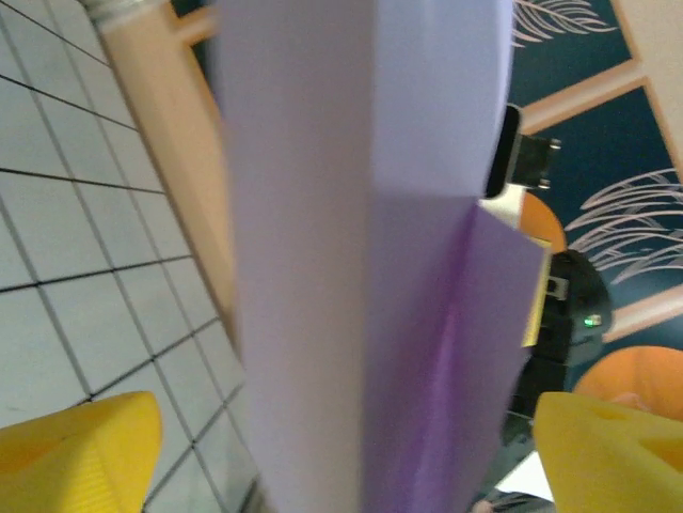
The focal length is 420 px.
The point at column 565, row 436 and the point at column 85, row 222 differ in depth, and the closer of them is the point at column 565, row 436.
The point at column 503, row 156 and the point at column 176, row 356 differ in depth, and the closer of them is the point at column 503, row 156.
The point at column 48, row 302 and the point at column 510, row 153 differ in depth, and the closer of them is the point at column 510, row 153.
